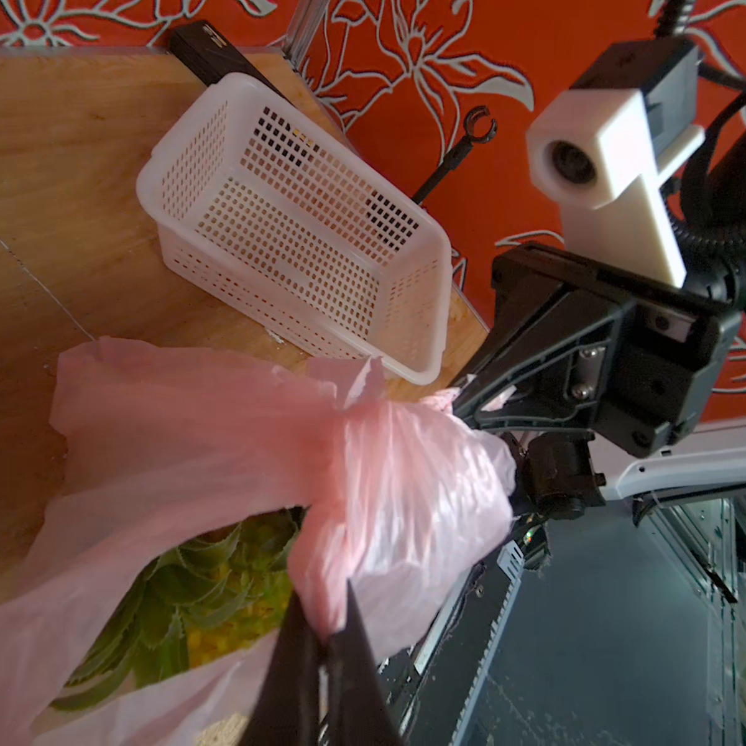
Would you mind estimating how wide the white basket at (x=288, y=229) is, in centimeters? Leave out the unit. 35.7
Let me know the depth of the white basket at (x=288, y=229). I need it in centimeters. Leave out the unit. 58.4
